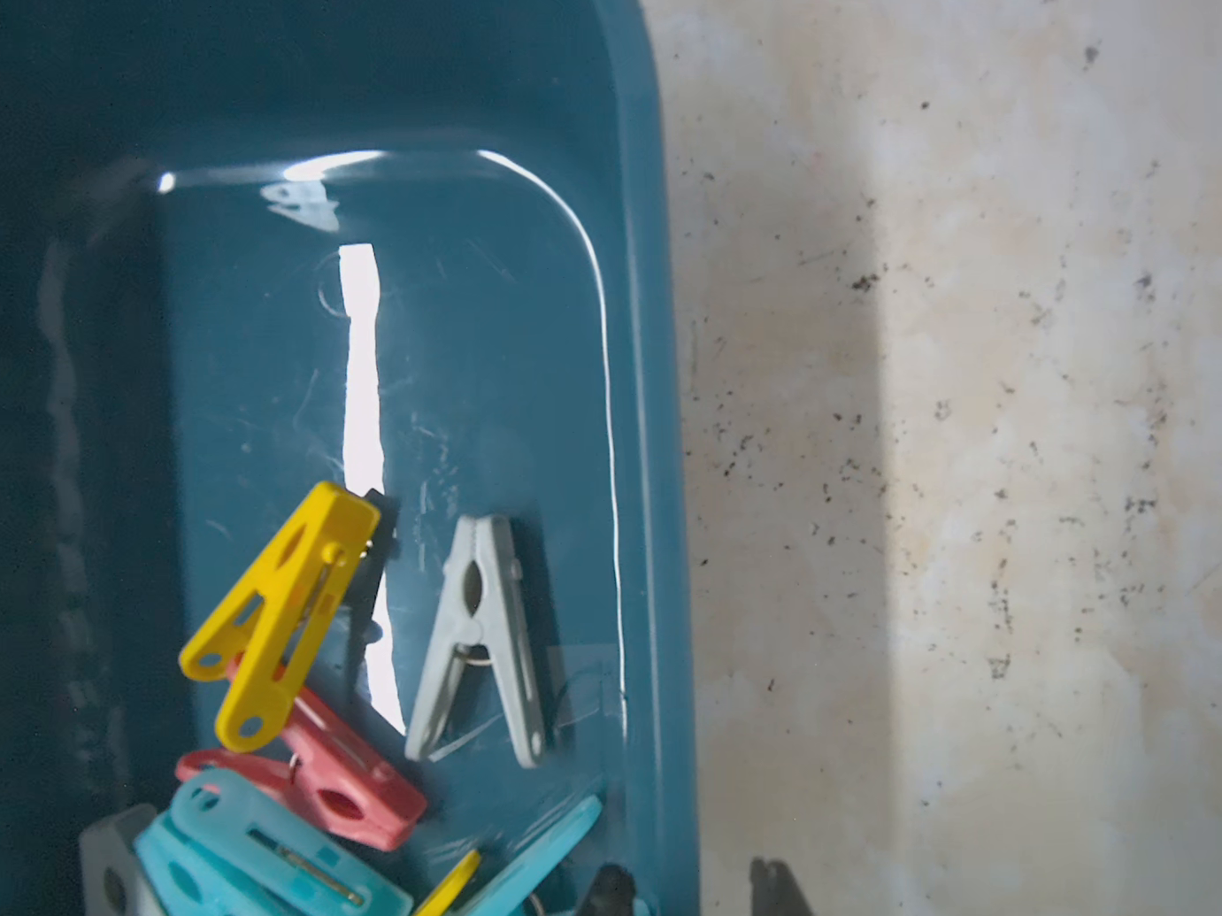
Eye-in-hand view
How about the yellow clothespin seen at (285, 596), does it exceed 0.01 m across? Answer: Yep.
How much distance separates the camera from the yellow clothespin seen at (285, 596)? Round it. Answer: 0.13 m or so.
